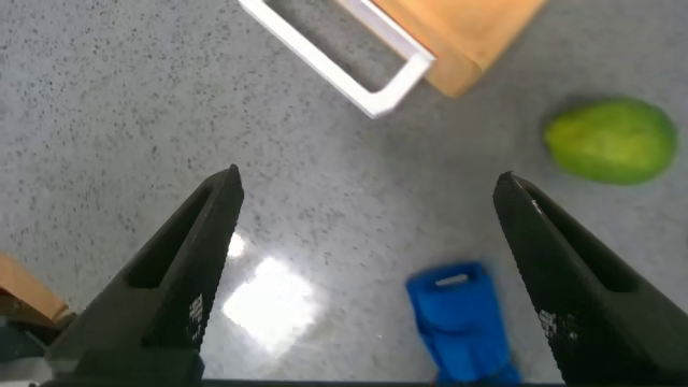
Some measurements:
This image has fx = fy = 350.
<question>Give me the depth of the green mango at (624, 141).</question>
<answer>0.237 m</answer>
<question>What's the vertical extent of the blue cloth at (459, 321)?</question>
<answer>0.047 m</answer>
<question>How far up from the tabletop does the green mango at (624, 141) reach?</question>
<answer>0.058 m</answer>
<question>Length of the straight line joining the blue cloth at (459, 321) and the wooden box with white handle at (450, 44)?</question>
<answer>0.190 m</answer>
